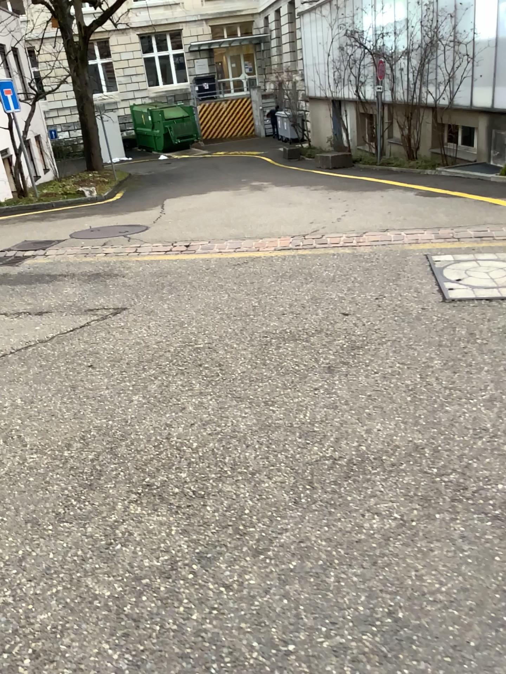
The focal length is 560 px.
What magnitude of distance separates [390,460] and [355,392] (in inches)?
22.8

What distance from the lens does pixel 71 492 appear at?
7.63 ft

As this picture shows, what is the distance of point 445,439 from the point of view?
2461 mm

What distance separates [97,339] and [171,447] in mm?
1478

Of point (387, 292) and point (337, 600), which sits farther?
point (387, 292)

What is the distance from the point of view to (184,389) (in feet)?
10.0

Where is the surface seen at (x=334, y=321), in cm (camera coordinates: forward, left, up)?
(376, -56, 6)

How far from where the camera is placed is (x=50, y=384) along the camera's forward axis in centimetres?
323

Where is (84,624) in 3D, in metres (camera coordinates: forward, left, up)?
(1.74, 0.52, -0.92)

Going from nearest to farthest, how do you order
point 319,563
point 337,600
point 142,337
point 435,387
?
point 337,600 < point 319,563 < point 435,387 < point 142,337

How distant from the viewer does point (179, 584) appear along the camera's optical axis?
1.84m

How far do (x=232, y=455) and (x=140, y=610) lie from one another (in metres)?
0.83

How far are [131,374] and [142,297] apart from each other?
136 centimetres

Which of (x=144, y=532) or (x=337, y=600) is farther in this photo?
(x=144, y=532)

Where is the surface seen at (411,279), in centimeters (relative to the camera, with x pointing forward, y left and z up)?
(441, -126, 40)

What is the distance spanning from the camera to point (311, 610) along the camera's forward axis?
1.71 metres

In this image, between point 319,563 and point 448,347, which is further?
point 448,347

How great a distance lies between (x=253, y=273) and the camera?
15.9 ft

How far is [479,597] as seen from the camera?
171cm

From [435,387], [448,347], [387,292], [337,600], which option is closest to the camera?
[337,600]

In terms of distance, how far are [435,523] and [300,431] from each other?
0.77 metres

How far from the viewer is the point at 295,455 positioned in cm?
244

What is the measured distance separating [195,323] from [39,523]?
1.96 metres
